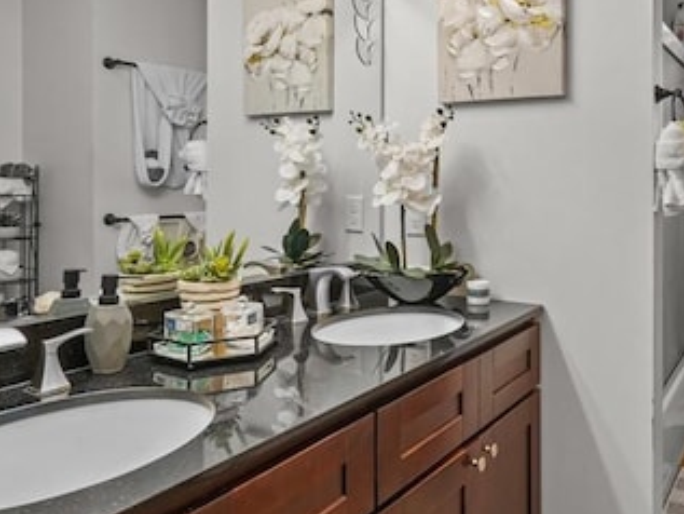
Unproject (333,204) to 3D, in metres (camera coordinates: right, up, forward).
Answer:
(-0.01, 0.17, 2.03)

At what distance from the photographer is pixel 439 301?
1.85 metres

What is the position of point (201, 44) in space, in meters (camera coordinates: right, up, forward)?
(-0.32, 0.51, 1.55)

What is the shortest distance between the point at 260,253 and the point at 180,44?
0.58 metres

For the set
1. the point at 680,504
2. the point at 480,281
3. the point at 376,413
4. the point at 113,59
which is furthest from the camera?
the point at 680,504

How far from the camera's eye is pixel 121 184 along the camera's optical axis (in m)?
1.46

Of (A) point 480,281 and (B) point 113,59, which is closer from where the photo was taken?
(B) point 113,59

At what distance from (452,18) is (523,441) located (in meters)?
1.27

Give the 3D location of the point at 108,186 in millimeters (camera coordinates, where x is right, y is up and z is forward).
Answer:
(-467, 153, 1428)

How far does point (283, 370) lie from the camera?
1.29 m

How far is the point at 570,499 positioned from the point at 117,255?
1.36 m

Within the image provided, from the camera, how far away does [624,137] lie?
155cm

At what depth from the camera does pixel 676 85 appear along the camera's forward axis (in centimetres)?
249

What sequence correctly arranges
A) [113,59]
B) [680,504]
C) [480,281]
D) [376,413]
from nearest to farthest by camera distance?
[376,413] < [113,59] < [480,281] < [680,504]

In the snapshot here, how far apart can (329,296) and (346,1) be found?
3.02 ft

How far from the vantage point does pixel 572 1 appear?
1.61 metres

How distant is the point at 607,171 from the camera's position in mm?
1598

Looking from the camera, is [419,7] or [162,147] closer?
[162,147]

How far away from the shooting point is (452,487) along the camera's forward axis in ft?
4.49

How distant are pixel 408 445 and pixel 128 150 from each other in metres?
0.86

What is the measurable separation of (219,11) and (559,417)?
4.70 feet

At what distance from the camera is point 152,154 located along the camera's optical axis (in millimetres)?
1509

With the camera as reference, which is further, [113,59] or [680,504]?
[680,504]
